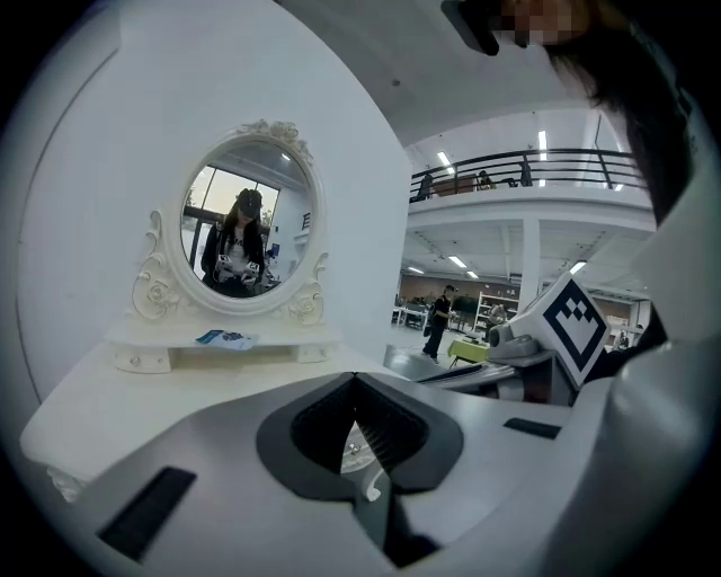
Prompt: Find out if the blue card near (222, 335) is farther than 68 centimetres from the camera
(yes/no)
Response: No

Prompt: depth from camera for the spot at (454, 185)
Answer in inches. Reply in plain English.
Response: In this image, the depth of the spot at (454, 185) is roughly 105.9 inches.

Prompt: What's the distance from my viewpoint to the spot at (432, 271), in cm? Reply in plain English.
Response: The distance between the lens and the spot at (432, 271) is 522.9 centimetres.

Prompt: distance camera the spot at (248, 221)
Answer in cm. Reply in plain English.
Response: Seen from the camera, the spot at (248, 221) lies at a depth of 48.9 centimetres.

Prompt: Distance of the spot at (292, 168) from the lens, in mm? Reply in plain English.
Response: The depth of the spot at (292, 168) is 540 millimetres.

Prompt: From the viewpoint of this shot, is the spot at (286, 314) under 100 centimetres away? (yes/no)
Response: Yes

